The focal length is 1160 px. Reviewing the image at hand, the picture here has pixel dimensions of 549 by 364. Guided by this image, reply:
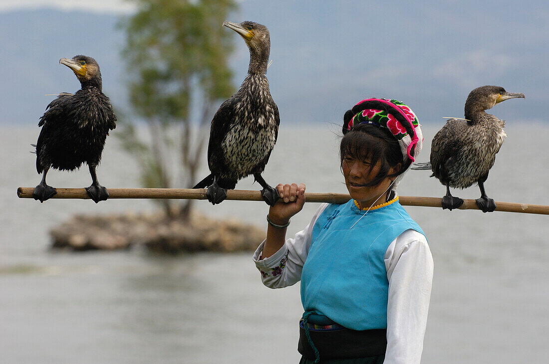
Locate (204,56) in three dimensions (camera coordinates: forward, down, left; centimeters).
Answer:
(2914, -315, 175)

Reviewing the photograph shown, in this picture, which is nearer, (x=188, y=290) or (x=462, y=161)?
(x=462, y=161)

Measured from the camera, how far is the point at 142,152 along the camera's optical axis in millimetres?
30891

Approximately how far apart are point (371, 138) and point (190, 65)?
82.5ft

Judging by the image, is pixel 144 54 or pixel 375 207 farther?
pixel 144 54

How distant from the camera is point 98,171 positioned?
70687 mm

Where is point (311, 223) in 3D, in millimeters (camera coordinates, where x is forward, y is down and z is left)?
(5270, 187, -169)

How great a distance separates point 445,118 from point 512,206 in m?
0.69

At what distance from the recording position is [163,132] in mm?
30500

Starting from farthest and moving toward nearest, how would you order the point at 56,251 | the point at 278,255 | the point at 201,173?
the point at 201,173 → the point at 56,251 → the point at 278,255

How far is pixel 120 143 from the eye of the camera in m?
30.2

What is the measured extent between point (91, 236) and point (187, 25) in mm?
6673

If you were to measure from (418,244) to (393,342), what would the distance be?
362mm

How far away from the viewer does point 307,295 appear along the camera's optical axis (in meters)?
4.56

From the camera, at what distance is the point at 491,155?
21.8 ft

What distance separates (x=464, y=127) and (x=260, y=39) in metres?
1.43

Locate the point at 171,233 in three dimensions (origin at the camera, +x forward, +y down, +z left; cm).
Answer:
(3089, 136, 273)

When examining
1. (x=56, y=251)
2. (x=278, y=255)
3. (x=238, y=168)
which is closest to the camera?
(x=278, y=255)

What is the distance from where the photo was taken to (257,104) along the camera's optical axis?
592 centimetres

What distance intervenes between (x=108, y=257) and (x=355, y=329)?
89.2 ft

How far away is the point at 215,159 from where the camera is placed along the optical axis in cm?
632

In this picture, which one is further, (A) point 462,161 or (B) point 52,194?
(A) point 462,161

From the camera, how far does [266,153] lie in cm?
621
